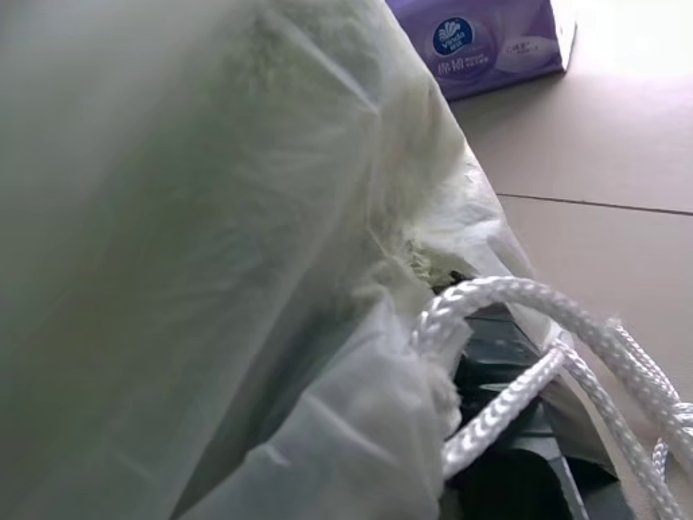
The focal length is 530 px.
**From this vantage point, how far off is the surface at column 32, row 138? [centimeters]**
8.3

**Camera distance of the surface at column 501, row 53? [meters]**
0.372

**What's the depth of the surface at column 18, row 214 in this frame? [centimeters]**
8.0

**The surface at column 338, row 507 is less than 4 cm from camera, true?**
no

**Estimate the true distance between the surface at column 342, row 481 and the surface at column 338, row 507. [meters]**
0.003

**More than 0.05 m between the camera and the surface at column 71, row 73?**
yes

